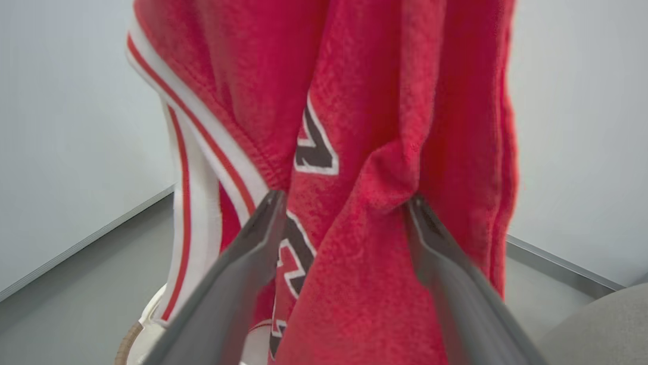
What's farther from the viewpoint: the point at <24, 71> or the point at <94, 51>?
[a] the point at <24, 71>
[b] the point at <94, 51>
b
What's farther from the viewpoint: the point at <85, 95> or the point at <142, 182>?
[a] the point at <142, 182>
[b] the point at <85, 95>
a
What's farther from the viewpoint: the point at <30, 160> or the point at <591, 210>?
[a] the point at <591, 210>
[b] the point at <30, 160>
a
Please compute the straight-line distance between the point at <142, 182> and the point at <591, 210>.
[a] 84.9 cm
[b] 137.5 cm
a
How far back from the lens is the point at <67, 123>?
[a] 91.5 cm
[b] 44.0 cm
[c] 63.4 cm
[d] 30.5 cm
b
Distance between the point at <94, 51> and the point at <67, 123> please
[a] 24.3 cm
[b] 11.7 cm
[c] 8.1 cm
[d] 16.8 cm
b
